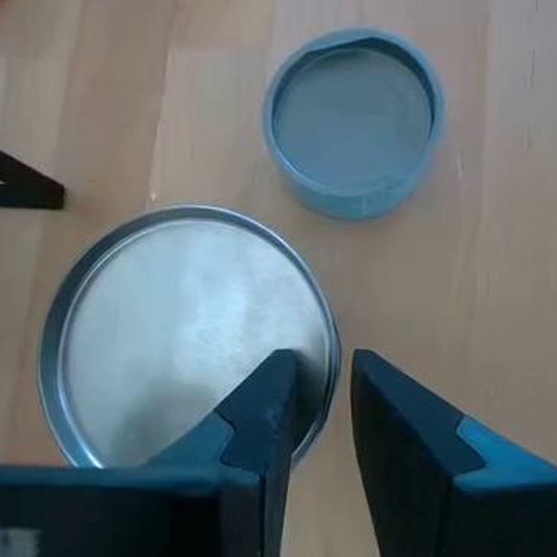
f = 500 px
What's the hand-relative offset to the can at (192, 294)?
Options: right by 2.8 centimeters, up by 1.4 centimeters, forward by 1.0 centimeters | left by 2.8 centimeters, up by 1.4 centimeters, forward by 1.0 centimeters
left by 2.8 centimeters, up by 1.4 centimeters, forward by 1.0 centimeters
